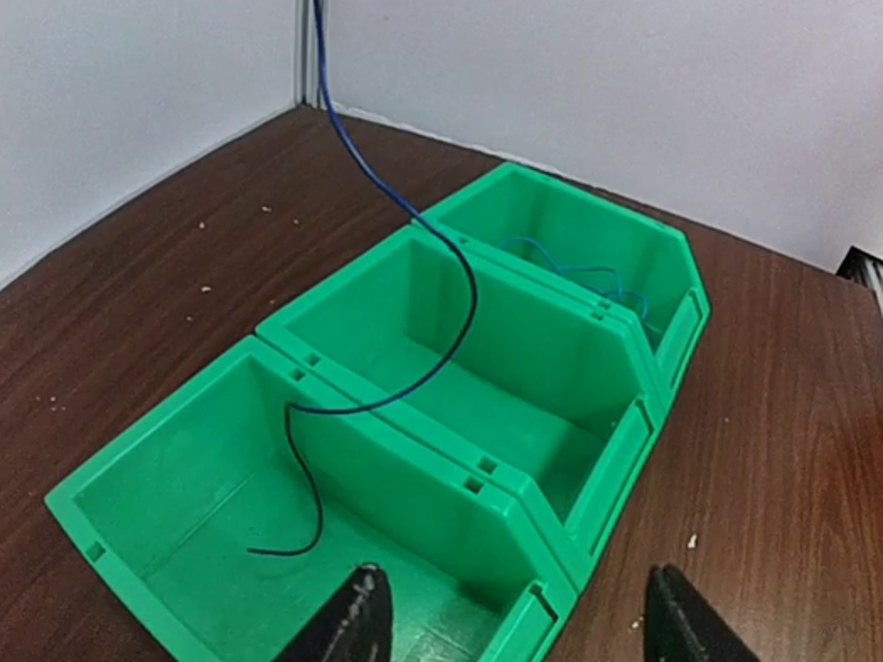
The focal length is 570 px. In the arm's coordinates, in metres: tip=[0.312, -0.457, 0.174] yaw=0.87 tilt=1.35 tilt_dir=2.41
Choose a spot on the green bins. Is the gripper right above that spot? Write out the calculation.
Green bins: pixel (464, 475)
Where the gripper would land: below the picture
Error right in the picture: about -0.009 m
Error up in the picture: about 0.080 m
Picture right, in the arm's axes = (cos(yaw), sin(yaw)) = (cos(0.87), sin(0.87)) = (0.645, 0.764)
Picture up, in the arm's axes = (-sin(yaw), cos(yaw)) = (-0.764, 0.645)
Move = error right * picture right + error up * picture up = -0.009 * (0.645, 0.764) + 0.080 * (-0.764, 0.645) = (-0.067, 0.045) m
Target = tip + move = (0.312, -0.457) + (-0.067, 0.045) = (0.245, -0.412) m
Distance to move = sqrt((-0.067)^2 + 0.045^2) = 0.081 m
Lined up (within 0.02 m)? 0.081 >= 0.02, so no
